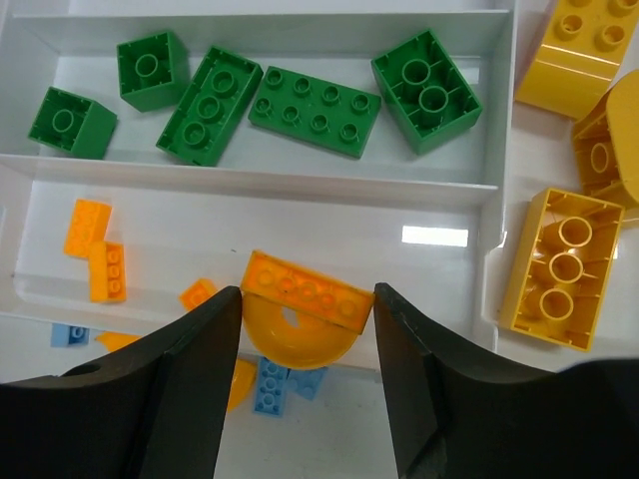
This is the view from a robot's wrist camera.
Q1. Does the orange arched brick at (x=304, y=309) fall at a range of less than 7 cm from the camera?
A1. nope

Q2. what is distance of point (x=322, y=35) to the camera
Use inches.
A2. 8.0 in

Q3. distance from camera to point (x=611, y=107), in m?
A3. 0.162 m

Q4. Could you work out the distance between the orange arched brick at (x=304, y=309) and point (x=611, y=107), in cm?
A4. 15.2 cm

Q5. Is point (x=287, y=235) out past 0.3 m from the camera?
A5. nope

